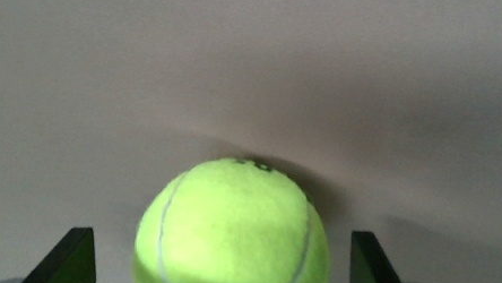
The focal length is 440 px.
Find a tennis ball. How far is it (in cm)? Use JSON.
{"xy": [231, 263], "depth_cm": 12.6}
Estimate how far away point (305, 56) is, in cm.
15.3
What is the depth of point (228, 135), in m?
0.166
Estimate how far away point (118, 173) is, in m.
0.180
